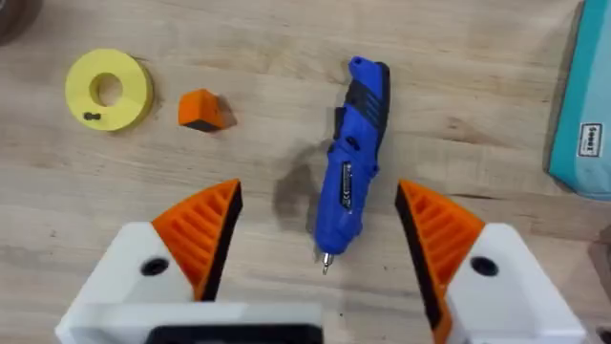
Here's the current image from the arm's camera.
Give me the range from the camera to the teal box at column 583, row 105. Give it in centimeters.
35.7 cm
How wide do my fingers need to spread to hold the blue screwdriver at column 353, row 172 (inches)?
2.1 in
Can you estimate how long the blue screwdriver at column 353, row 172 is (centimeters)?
20.2 cm
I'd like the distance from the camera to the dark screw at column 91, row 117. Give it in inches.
14.5 in
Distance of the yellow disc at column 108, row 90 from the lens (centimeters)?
39.2 cm
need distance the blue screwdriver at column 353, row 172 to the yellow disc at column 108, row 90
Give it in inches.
11.4 in
